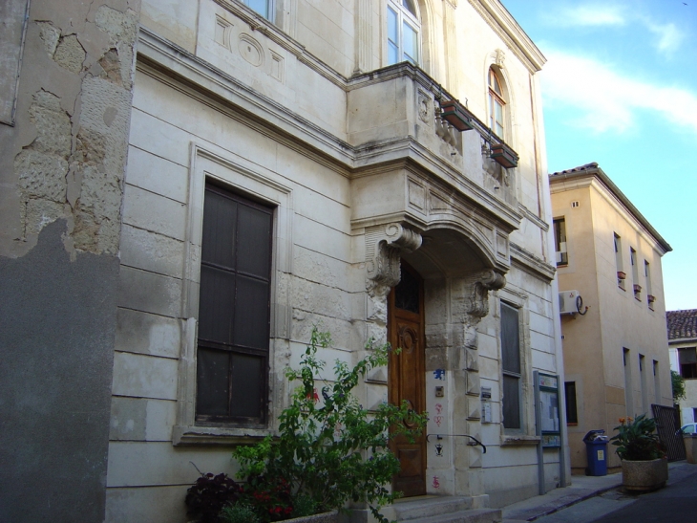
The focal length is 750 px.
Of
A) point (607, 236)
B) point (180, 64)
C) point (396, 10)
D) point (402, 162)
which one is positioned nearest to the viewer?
point (180, 64)

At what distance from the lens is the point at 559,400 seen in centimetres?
1448

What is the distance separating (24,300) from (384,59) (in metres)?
7.06

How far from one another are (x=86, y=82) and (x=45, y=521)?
8.45ft

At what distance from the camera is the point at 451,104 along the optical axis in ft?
30.9

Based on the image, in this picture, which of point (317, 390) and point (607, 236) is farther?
point (607, 236)

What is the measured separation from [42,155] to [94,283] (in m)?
0.79

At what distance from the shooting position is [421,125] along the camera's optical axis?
893 centimetres

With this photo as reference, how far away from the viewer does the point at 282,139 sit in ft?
26.2

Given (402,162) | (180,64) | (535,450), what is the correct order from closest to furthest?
(180,64) → (402,162) → (535,450)

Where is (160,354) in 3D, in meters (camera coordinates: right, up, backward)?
(-1.55, -0.76, -6.20)

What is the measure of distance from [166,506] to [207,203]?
274 cm

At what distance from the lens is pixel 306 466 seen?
22.0 feet

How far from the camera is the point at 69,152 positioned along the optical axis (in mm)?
4480

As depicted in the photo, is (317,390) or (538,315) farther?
(538,315)

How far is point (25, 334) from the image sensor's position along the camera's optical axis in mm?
4039

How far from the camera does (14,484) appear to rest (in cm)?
387

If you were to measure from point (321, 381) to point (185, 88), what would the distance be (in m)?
3.23

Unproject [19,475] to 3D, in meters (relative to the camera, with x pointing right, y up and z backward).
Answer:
(-1.71, -1.11, -3.89)

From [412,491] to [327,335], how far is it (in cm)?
377

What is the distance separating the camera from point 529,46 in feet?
50.5

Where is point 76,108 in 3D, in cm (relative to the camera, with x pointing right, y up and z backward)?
(-165, 93, -456)

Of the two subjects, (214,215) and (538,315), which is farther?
(538,315)
